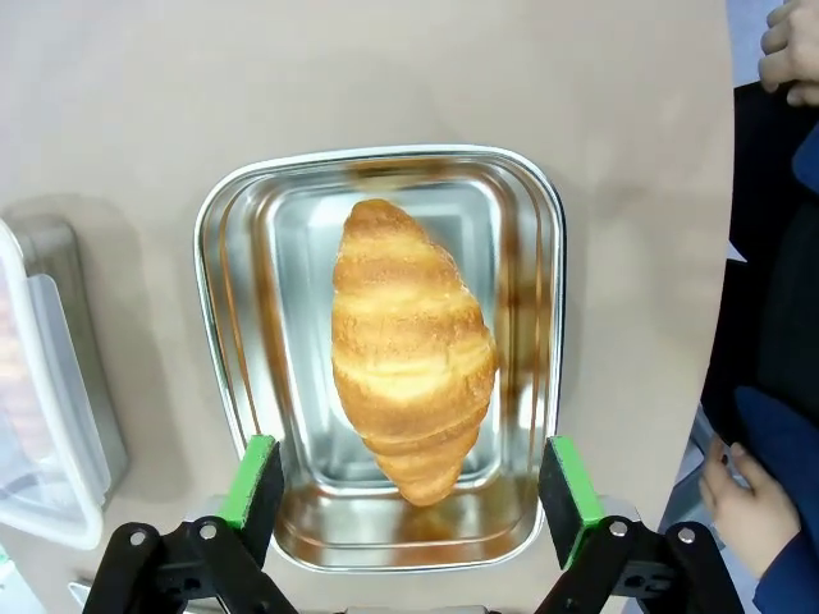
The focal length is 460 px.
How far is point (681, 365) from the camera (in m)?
0.224
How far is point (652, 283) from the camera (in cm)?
20.9
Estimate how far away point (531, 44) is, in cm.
17.3
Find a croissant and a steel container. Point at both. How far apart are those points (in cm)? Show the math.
Croissant: pixel (412, 347), depth ≈ 16.9 cm
Steel container: pixel (524, 206), depth ≈ 16.7 cm
Offset across the image ≈ 6.7 cm
Depth offset = 16.9 − 16.7 = 0.2 cm
Straight-line distance = √(offset across the image² + depth offset²) = √(6.7² + 0.2²) = 6.7 cm
